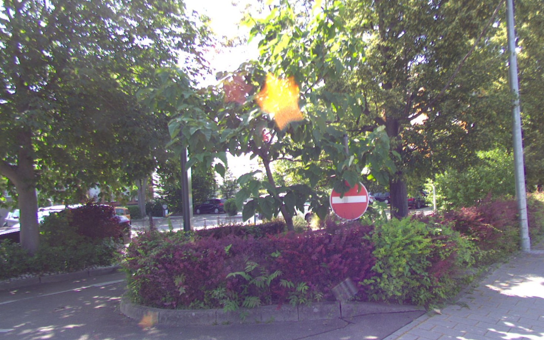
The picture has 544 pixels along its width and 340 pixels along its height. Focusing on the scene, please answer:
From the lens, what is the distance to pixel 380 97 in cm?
774

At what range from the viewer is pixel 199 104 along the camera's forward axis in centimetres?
562

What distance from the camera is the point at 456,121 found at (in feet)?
28.2

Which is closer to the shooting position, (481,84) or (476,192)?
(481,84)

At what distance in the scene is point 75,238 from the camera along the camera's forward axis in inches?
405

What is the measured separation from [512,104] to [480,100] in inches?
27.0

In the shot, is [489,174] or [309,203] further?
[489,174]

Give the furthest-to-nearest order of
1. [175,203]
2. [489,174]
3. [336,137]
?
[175,203] > [489,174] > [336,137]

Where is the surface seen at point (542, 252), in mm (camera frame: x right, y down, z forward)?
(4982, 1476, 6443)

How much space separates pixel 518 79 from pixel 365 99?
3.81 meters

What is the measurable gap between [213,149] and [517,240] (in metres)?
5.00

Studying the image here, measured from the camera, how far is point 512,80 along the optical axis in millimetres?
7391

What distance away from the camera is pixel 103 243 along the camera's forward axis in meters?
10.7

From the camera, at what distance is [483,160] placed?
7.63 m

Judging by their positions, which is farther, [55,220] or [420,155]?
[55,220]

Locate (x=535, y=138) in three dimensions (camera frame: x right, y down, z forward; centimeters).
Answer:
(1126, -132, 1514)

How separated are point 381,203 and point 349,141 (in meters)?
1.15

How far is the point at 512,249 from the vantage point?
6.54 meters

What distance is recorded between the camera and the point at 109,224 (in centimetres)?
1139

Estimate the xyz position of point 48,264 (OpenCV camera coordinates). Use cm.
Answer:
(-530, 218, 911)

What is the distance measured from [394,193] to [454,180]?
21.6ft

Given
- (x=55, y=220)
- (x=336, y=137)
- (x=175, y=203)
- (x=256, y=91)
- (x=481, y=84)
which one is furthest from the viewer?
(x=175, y=203)

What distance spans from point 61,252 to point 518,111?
10828mm
